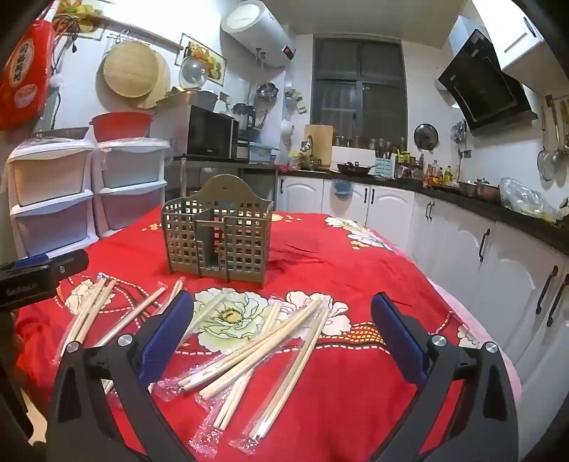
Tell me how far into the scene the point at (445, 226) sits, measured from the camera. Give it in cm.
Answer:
~98.0 cm.
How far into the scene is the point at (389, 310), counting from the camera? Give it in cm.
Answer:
~9.2 cm.
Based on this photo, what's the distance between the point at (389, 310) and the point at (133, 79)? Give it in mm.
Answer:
~1342 mm.
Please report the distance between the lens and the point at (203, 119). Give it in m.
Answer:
~0.953 m.
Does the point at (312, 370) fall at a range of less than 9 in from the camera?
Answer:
Yes.
